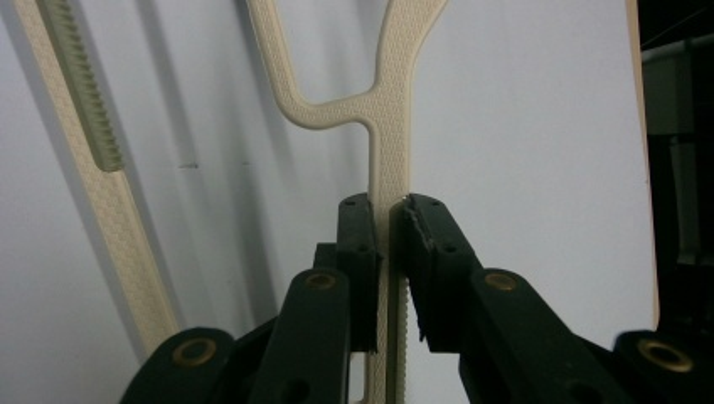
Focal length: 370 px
### Which of the spot at pixel 201,76 and the spot at pixel 465,85 is at the front, depth-wise? Answer in a sentence.
Measured from the camera, the closer of the spot at pixel 201,76 and the spot at pixel 465,85 is the spot at pixel 201,76.

### Give me the range from the camera to the spot at pixel 204,73. I need it in centimetres. Answer in a sentence.
Measured from the camera, the spot at pixel 204,73 is 12.3 cm away.

### Find the real distance, not the image one, between the spot at pixel 142,276 and the spot at pixel 179,201. I need it in centimetres. Answer in a sentence.
From the spot at pixel 142,276 to the spot at pixel 179,201 it is 3.1 cm.

### Between the spot at pixel 179,201 and the spot at pixel 399,287, what's closest to the camera? Answer in a sentence.
In the comparison between the spot at pixel 179,201 and the spot at pixel 399,287, the closer to the camera is the spot at pixel 399,287.

### How far is the spot at pixel 399,287 away from the spot at pixel 201,76? I need it in centimetres. Answer in a sentence.
The segment joining the spot at pixel 399,287 and the spot at pixel 201,76 has a length of 9.5 cm.

### Need the closer of the spot at pixel 223,236 and the spot at pixel 142,276 to the camera. Answer in a sentence.
Looking at the spot at pixel 223,236 and the spot at pixel 142,276, what sits nearer the lens is the spot at pixel 142,276.

